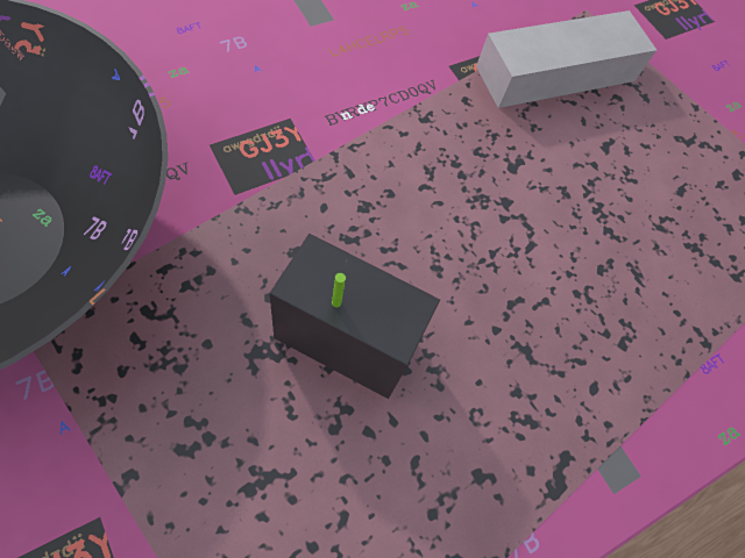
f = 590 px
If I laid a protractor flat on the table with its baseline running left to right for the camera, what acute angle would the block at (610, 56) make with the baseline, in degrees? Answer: 19
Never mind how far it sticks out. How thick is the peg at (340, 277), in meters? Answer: 0.004
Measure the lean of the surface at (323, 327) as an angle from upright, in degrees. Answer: 1
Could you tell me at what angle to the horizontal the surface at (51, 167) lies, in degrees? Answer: 41
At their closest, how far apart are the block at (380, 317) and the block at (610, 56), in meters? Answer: 0.191
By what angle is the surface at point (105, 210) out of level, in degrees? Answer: 43
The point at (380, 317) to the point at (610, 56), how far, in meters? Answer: 0.279
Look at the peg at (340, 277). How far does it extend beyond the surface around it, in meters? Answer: 0.027
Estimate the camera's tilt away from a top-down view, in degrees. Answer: 26
